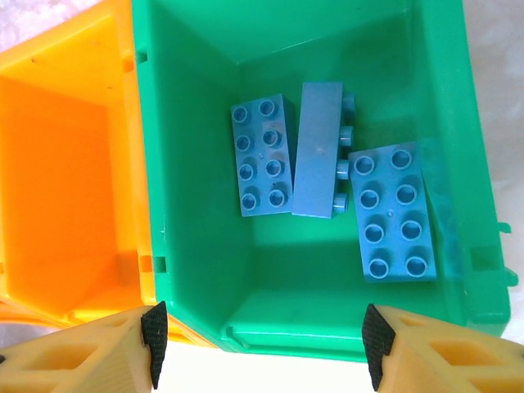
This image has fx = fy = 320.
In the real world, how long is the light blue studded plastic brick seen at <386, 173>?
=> 2.4 in
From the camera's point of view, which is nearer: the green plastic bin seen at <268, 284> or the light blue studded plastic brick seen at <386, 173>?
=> The light blue studded plastic brick
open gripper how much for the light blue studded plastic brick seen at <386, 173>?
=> 1.2 in
